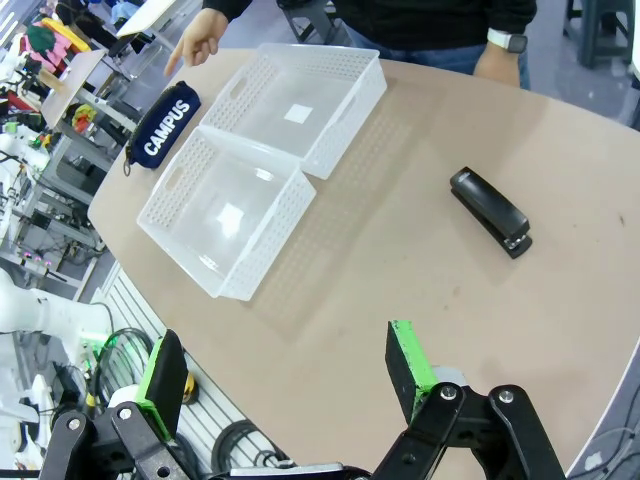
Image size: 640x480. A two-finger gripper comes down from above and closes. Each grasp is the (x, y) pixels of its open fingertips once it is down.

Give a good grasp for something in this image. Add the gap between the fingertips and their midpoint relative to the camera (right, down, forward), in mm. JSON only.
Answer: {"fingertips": [[469, 229], [510, 191]], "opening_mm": 68, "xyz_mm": [194, -43, 383]}

